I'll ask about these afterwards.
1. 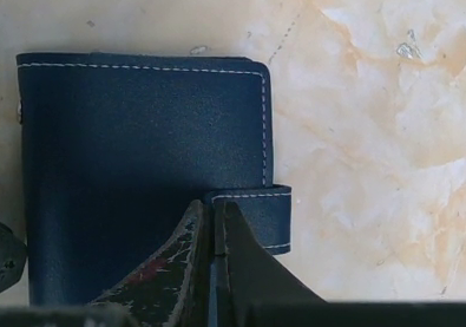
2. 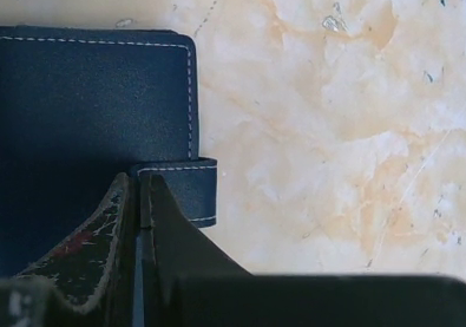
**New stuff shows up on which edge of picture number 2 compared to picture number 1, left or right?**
right

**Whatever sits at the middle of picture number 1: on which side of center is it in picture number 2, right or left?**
left

